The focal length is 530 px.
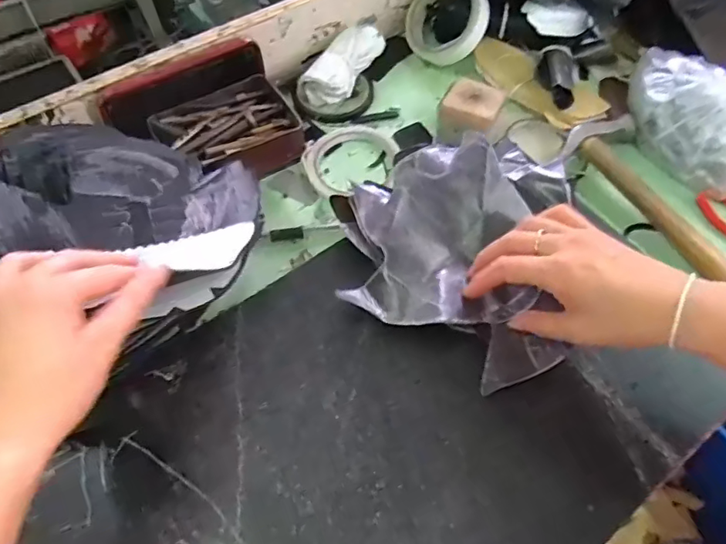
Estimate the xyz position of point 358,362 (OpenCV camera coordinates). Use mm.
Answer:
(-3, 69, 407)

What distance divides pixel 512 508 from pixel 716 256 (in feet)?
0.961

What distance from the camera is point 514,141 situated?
0.542 metres

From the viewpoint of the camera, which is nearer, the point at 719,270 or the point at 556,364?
the point at 556,364

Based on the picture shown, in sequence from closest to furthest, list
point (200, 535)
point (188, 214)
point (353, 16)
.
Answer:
point (200, 535) → point (188, 214) → point (353, 16)

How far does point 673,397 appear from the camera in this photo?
38.4 cm

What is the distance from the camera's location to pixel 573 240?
35.1cm

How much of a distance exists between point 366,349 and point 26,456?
22.3cm

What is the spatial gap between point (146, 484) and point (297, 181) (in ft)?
0.974

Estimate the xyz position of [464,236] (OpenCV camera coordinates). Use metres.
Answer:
(0.084, -0.030, 0.430)

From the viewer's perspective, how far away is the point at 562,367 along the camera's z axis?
398 millimetres

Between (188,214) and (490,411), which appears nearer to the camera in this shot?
(490,411)

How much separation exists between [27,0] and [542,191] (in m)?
1.790

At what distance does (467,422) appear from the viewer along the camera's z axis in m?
0.381

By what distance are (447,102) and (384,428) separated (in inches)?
12.27

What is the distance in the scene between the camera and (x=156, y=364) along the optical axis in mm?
412

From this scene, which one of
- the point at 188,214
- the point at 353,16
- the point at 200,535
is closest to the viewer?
the point at 200,535

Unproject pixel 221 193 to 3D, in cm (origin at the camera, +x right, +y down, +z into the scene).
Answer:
(-11.6, -6.5, 44.5)

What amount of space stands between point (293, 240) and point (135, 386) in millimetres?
179

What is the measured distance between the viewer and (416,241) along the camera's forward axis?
43.1cm

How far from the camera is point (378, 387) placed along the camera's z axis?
0.397 metres

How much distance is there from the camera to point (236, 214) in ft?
1.410

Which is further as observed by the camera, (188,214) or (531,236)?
(188,214)
